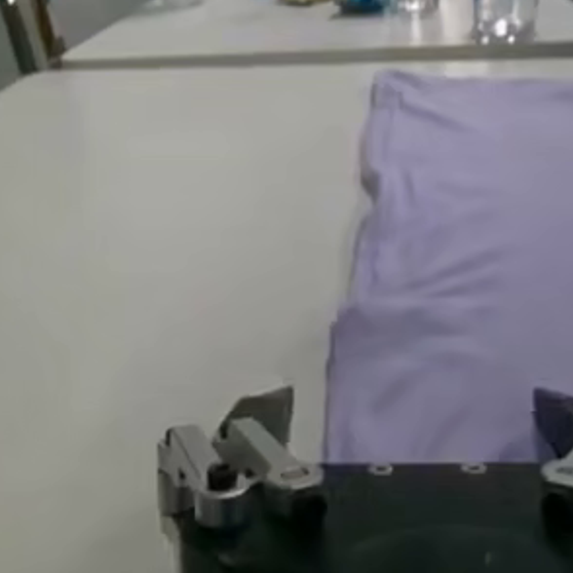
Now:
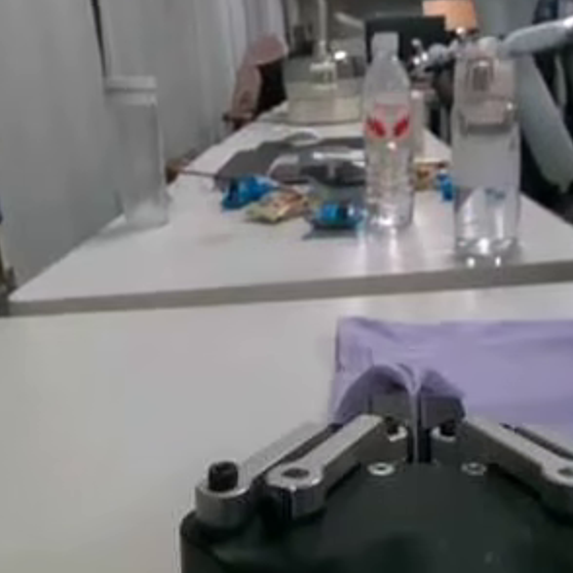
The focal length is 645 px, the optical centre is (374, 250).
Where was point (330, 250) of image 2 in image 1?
[356, 28]
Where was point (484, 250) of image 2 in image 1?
[500, 31]
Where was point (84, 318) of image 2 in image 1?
[130, 73]
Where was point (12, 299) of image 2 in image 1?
[64, 58]
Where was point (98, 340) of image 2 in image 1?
[143, 88]
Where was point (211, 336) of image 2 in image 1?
[241, 88]
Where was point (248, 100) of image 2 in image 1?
out of view
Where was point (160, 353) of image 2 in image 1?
[197, 99]
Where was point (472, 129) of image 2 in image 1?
out of view
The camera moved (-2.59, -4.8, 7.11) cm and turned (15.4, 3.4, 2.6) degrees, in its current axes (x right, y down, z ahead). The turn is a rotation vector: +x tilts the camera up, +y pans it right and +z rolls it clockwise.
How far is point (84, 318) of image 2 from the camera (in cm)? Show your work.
Same point in image 1: (130, 73)
Lens distortion: small
Corrected for the turn = (130, 73) rotated by (-15.4, -3.4, -2.6) degrees = (90, 260)
Shift in y = 260 - 318 = -58 px
Pixels from centre = 260 - 250 = 10 px
Depth = (focal length × move down - pixels from centre × move ahead) / shift = (645 × (-4.8) - 10 × 7.11) / (-58) = (-3096 - 71.1) / (-58) = -3167.1 / (-58) = 54.6 cm
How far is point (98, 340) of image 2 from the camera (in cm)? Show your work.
Same point in image 1: (143, 88)
Lens distortion: small
Corrected for the turn = (143, 88) rotated by (-15.4, -3.4, -2.6) degrees = (103, 274)
Shift in y = 274 - 340 = -66 px
Pixels from centre = 274 - 250 = 24 px
Depth = (focal length × move down - pixels from centre × move ahead) / shift = (645 × (-4.8) - 24 × 7.11) / (-66) = (-3096 - 170.64) / (-66) = -3266.64 / (-66) = 49.5 cm
